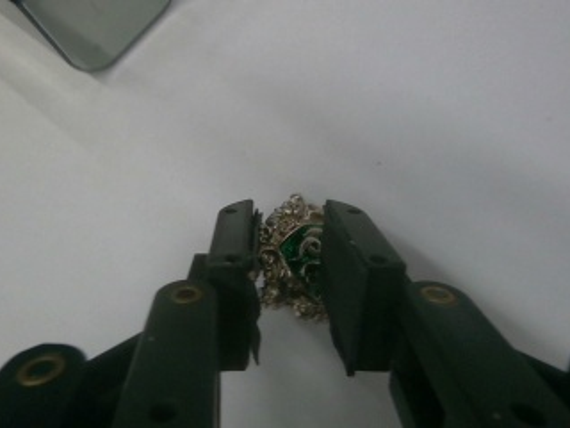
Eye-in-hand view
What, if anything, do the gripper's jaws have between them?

There is a small ornate gold-coloured piece with a green centre, like a brooch, between the jaws.

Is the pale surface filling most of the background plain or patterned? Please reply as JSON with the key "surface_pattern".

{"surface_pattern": "plain"}

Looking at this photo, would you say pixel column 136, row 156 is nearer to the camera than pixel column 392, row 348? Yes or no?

no

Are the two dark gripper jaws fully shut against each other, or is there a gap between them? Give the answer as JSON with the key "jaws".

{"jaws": "gap between them"}

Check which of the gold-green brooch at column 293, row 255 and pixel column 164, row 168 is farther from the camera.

pixel column 164, row 168

